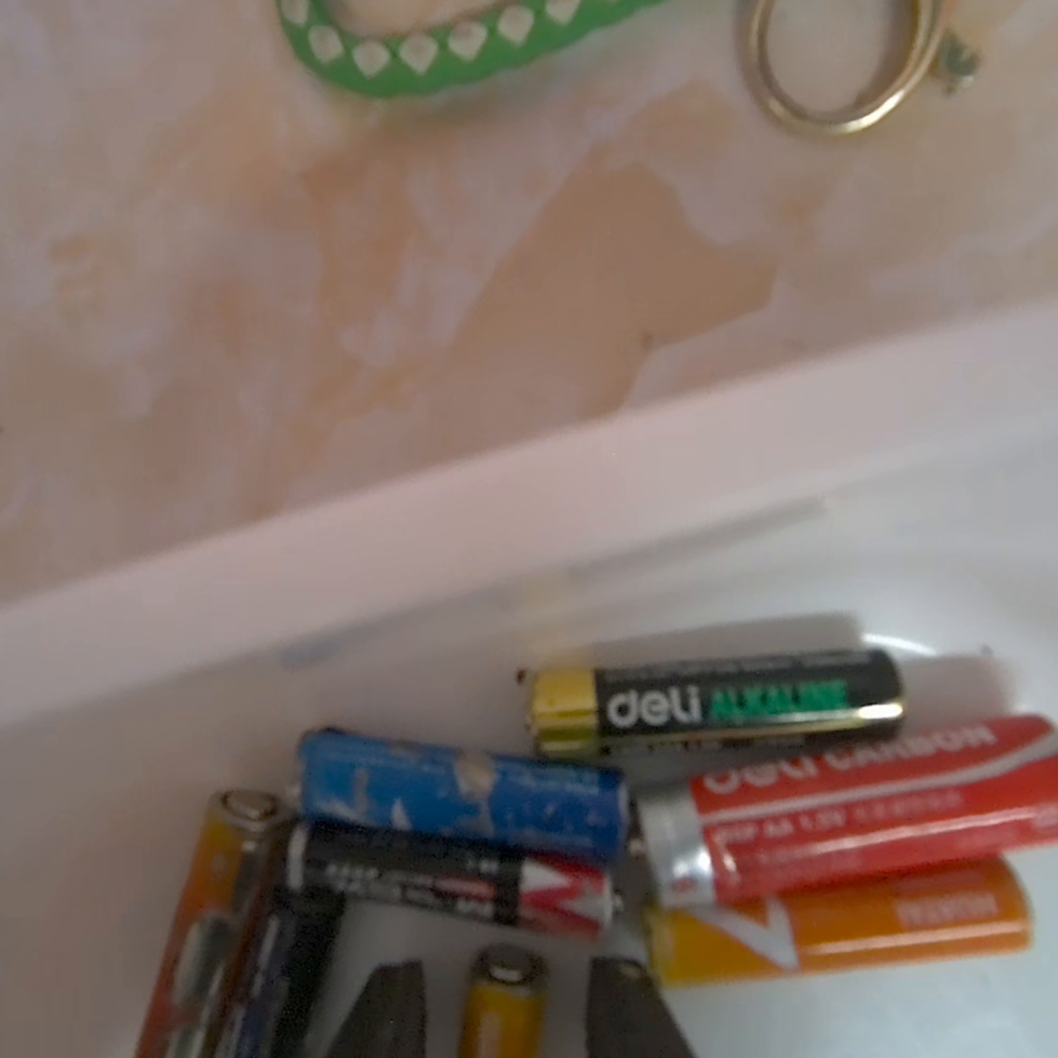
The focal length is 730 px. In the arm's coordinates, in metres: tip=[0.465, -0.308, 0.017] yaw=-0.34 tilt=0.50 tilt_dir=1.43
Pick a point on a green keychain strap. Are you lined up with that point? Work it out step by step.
Green keychain strap: at (413, 64)
Spot straight below the gripper: (498, 1002)
Error right in the image ≈ -0.010 m
Error up in the image ≈ 0.116 m
Image right, in the arm's axes = (cos(yaw), sin(yaw)) = (cos(-0.34), sin(-0.34)) = (0.943, -0.333)
Image up, in the arm's axes = (-sin(yaw), cos(yaw)) = (0.333, 0.943)
Move = error right × image right + error up × image up = -0.010 × (0.943, -0.333) + 0.116 × (0.333, 0.943) = (0.029, 0.113) m
New position = tip + move = (0.465, -0.308) + (0.029, 0.113) = (0.494, -0.195) m
Length of the move = √(0.029² + 0.113²) = 0.117 m
Lined up (within 0.02 m)? 0.117 ≥ 0.02, so no
